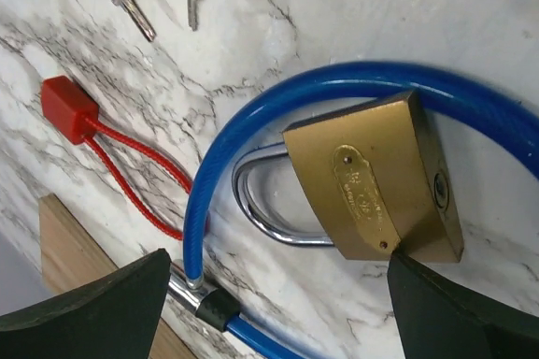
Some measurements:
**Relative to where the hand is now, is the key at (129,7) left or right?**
left

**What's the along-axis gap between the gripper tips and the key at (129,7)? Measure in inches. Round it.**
5 in

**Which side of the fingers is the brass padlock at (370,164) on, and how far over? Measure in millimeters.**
32 mm right

